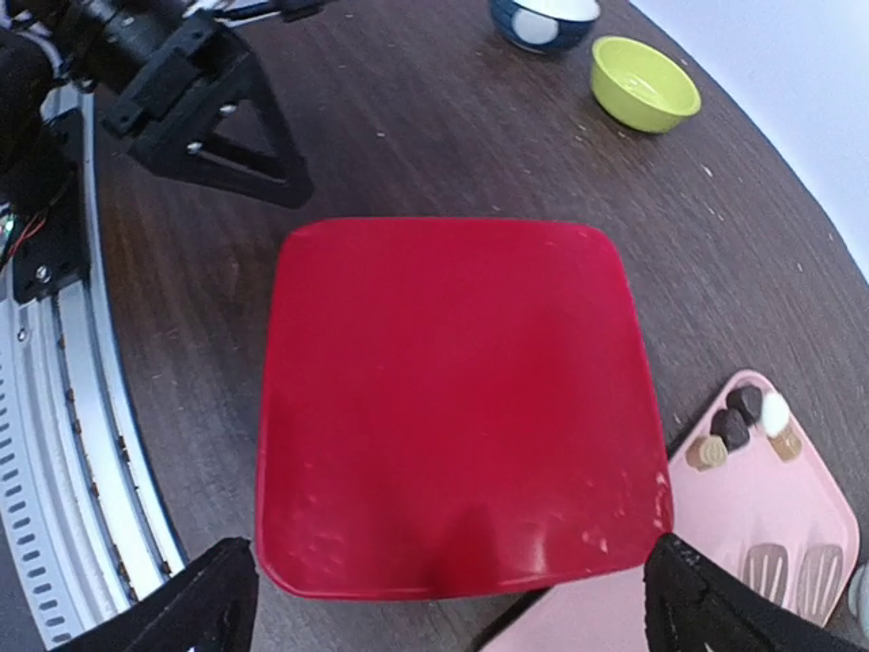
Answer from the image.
Right or left? Which way must the pink tray at [758, 499] be moved for it to appear horizontally centred in the photo? left
Measured from the camera's view, what's the offset of the pink tray at [758, 499] from the red lid at [463, 440] in left/right, up/down and forward/back? I need it in centimetres. Use signs: + is right and down and forward. [22.7, 8.2, 8.1]
